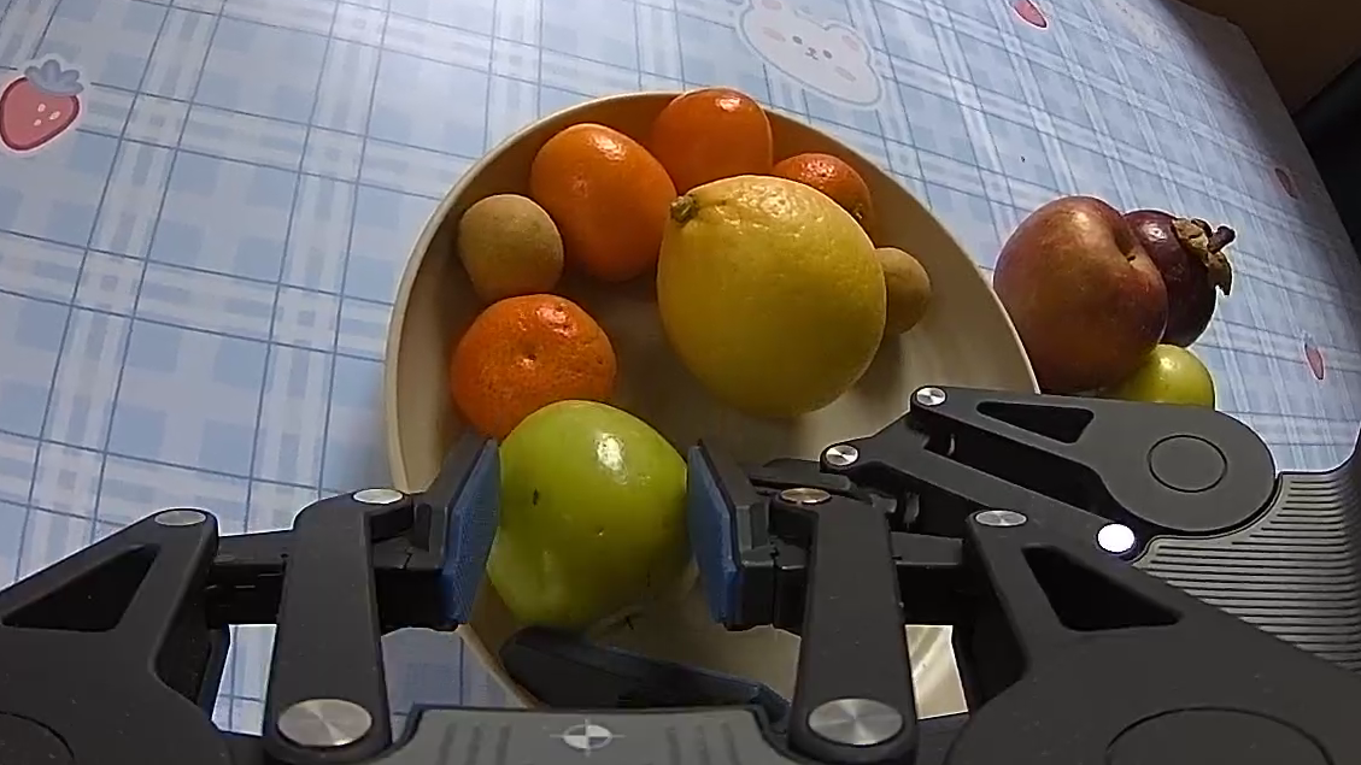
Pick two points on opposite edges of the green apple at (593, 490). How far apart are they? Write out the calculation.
True size ~ 3.9 cm
Edges: (582, 626), (601, 402)
Size in pixels = sqrt((601 - 582)**2 + (626 - 402)**2) = 225 px
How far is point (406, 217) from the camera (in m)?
0.242
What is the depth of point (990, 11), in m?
0.431
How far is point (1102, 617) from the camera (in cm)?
7.5
